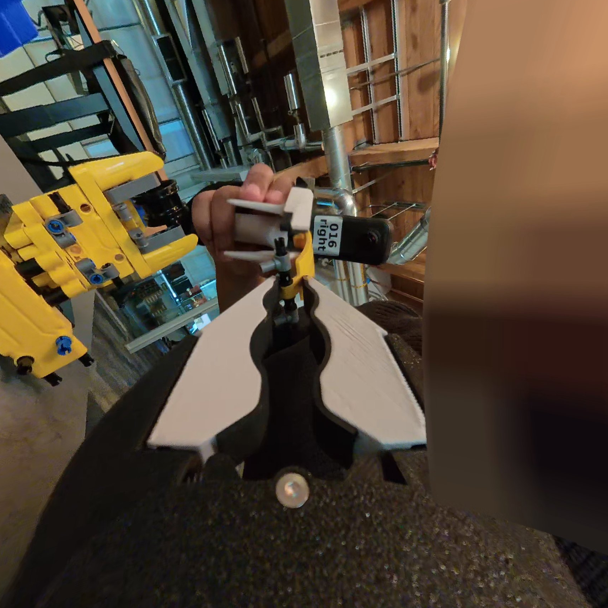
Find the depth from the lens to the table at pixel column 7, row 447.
0.1 meters
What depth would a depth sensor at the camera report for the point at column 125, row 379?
2.9 meters
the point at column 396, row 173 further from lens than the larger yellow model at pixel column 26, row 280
yes
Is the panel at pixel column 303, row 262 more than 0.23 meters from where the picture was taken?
no
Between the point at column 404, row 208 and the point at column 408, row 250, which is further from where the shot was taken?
the point at column 404, row 208
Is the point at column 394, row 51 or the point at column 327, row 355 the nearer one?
the point at column 327, row 355
